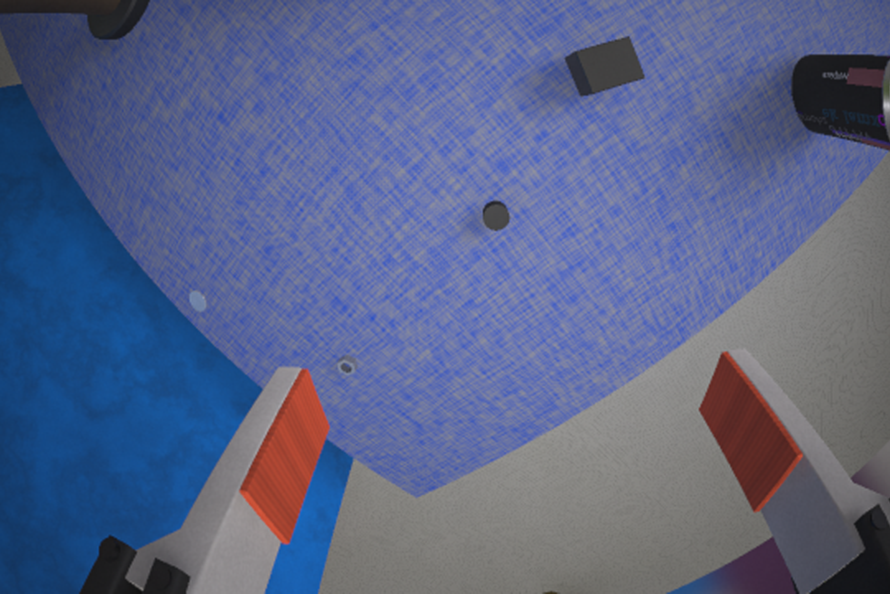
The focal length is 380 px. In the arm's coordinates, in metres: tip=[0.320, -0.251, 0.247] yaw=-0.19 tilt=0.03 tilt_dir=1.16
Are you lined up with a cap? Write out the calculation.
Cap: pixel (495, 215)
Where the gripper would land: (490, 211)
Offset right in the image ~ 0.004 m
Offset up in the image ~ -0.002 m
Image right, in the arm's axes = (cos(yaw), sin(yaw)) = (cos(-0.19), sin(-0.19)) = (0.982, -0.189)
Image up, in the arm's axes = (-sin(yaw), cos(yaw)) = (0.189, 0.982)
Move = offset right * image right + offset up * image up = 0.004 * (0.982, -0.189) + (-0.002) * (0.189, 0.982) = (0.004, -0.003) m
Goal = tip + move = (0.320, -0.251) + (0.004, -0.003) = (0.324, -0.254) m
Length of the move = sqrt(0.004**2 + (-0.003)**2) = 0.005 m
Lined up (within 0.02 m)? 0.005 < 0.02, so yes
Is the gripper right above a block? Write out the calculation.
Block: pixel (604, 66)
Where the gripper would land: (490, 211)
Offset right in the image ~ 0.073 m
Offset up in the image ~ 0.099 m
Image right, in the arm's axes = (cos(yaw), sin(yaw)) = (cos(-0.19), sin(-0.19)) = (0.982, -0.189)
Image up, in the arm's axes = (-sin(yaw), cos(yaw)) = (0.189, 0.982)
Move = offset right * image right + offset up * image up = 0.073 * (0.982, -0.189) + 0.099 * (0.189, 0.982) = (0.090, 0.083) m
Goal = tip + move = (0.320, -0.251) + (0.090, 0.083) = (0.410, -0.168) m
Length of the move = sqrt(0.090**2 + 0.083**2) = 0.122 m
Lined up (within 0.02 m)? 0.122 >= 0.02, so no
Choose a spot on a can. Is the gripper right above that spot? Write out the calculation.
Can: pixel (838, 111)
Where the gripper would land: (490, 211)
Offset right in the image ~ 0.270 m
Offset up in the image ~ 0.105 m
Image right, in the arm's axes = (cos(yaw), sin(yaw)) = (cos(-0.19), sin(-0.19)) = (0.982, -0.189)
Image up, in the arm's axes = (-sin(yaw), cos(yaw)) = (0.189, 0.982)
Move = offset right * image right + offset up * image up = 0.270 * (0.982, -0.189) + 0.105 * (0.189, 0.982) = (0.285, 0.052) m
Goal = tip + move = (0.320, -0.251) + (0.285, 0.052) = (0.605, -0.199) m
Length of the move = sqrt(0.285**2 + 0.052**2) = 0.290 m
Lined up (within 0.02 m)? 0.290 >= 0.02, so no
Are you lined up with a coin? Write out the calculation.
Coin: pixel (198, 301)
Where the gripper would land: (490, 211)
Offset right in the image ~ -0.281 m
Offset up in the image ~ -0.066 m
Image right, in the arm's axes = (cos(yaw), sin(yaw)) = (cos(-0.19), sin(-0.19)) = (0.982, -0.189)
Image up, in the arm's axes = (-sin(yaw), cos(yaw)) = (0.189, 0.982)
Move = offset right * image right + offset up * image up = -0.281 * (0.982, -0.189) + (-0.066) * (0.189, 0.982) = (-0.288, -0.012) m
Goal = tip + move = (0.320, -0.251) + (-0.288, -0.012) = (0.032, -0.263) m
Length of the move = sqrt((-0.288)**2 + (-0.012)**2) = 0.288 m
Lined up (within 0.02 m)? 0.288 >= 0.02, so no
